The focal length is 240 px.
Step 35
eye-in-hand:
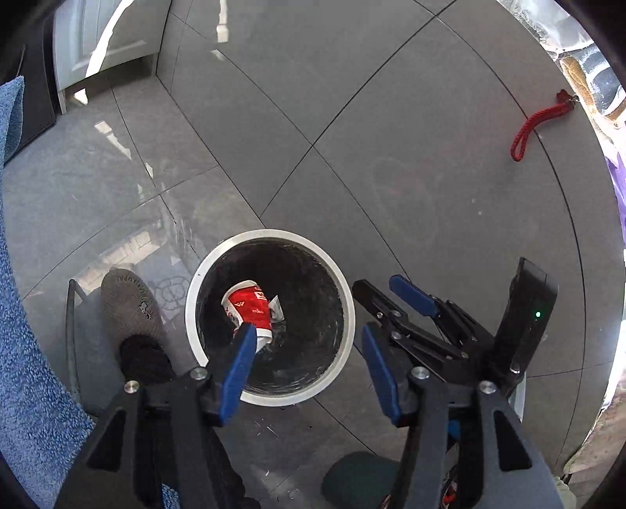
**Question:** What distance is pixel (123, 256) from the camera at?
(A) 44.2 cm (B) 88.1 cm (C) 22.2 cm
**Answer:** A

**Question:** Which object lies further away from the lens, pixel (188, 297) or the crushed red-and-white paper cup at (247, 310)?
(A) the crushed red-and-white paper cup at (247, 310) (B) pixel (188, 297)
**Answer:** A

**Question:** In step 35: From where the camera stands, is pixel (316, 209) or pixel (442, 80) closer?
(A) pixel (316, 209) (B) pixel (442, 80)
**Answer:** B

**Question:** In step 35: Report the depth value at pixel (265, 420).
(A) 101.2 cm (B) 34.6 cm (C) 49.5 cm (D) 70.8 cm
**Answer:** C

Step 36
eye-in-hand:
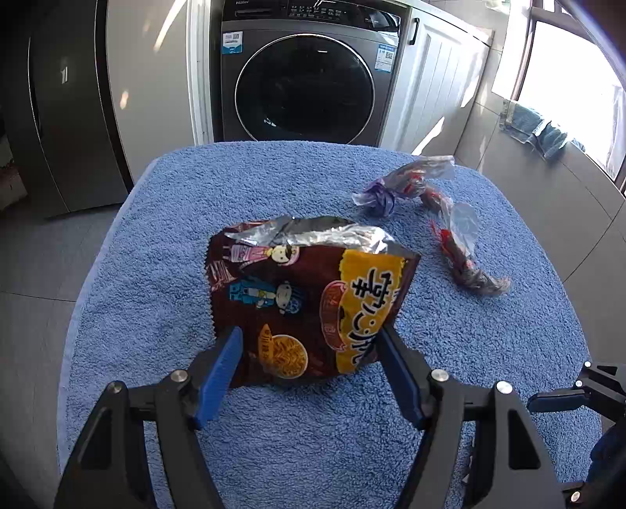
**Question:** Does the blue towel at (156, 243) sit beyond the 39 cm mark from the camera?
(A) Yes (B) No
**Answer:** B

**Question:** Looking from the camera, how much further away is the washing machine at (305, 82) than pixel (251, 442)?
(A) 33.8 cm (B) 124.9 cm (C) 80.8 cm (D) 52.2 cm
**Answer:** D

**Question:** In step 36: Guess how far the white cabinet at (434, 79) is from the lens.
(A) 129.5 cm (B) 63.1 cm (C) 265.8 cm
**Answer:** B

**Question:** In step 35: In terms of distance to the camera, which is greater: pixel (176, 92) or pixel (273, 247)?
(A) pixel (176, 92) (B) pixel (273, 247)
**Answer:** A

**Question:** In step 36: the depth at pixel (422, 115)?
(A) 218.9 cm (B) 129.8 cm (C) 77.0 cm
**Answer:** C

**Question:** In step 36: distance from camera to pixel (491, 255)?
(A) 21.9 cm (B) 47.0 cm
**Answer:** A

